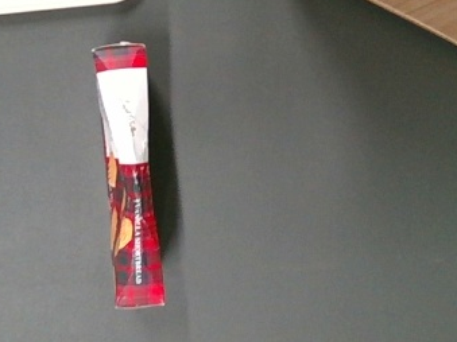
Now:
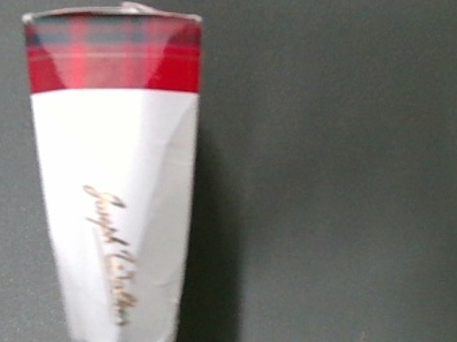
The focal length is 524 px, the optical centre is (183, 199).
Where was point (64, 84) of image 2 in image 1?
[107, 68]
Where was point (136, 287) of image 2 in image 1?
[135, 125]
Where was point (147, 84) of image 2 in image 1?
[132, 65]
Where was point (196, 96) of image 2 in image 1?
[146, 68]
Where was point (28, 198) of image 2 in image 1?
[78, 119]
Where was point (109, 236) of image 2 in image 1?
[126, 111]
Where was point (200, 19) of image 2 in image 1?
[143, 31]
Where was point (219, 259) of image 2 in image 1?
[164, 136]
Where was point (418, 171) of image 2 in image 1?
[246, 88]
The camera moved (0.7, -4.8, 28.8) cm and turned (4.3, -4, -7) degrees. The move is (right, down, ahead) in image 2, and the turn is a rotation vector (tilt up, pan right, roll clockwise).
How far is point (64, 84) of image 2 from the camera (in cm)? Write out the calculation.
In image 1: (107, 68)
Lens distortion: small
Corrected for the turn = (107, 68) rotated by (-4.3, 4, 7) degrees = (159, 104)
Shift in x = 159 − 64 = 95 px
Pixels from centre = 159 − 183 = -24 px
Depth = (focal length × move right − pixels from centre × move ahead) / shift = (524 × 0.7 − (-24) × 28.8) / 95 = (366.8 − (-691.2)) / 95 = 1058 / 95 = 11.1 cm
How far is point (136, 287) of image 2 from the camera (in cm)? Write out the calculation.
In image 1: (135, 125)
Lens distortion: small
Corrected for the turn = (135, 125) rotated by (-4.3, 4, 7) degrees = (179, 162)
Shift in y = 162 − 287 = -125 px
Pixels from centre = 162 − 199 = -37 px
Depth = (focal length × move down − pixels from centre × move ahead) / shift = (524 × (-4.8) − (-37) × 28.8) / (-125) = (-2515.2 − (-1065.6)) / (-125) = -1449.6 / (-125) = 11.6 cm
